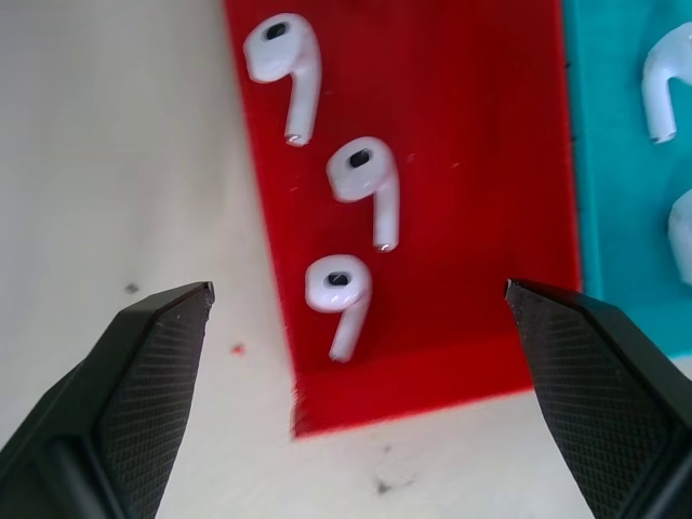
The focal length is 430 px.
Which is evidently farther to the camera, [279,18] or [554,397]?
[279,18]

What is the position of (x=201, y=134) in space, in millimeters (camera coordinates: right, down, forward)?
(-48, -42, 145)

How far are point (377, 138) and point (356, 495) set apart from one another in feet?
0.42

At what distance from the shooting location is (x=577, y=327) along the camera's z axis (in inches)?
2.93

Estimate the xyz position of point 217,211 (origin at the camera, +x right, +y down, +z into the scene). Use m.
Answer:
(-0.042, -0.016, 0.147)

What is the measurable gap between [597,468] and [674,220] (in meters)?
0.12

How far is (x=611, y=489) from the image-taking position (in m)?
0.07

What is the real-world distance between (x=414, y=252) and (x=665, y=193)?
93mm

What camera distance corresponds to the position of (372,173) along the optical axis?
5.21 inches

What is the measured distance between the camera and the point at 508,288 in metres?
0.10

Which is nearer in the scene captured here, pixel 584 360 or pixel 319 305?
pixel 584 360

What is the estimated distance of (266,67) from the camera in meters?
0.13

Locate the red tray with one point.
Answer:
(475, 161)

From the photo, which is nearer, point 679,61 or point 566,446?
point 566,446

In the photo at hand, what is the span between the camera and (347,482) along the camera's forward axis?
0.15 m

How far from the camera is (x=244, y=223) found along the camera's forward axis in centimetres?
14.8

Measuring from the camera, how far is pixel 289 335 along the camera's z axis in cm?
14.6

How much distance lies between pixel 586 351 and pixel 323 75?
11.7 cm
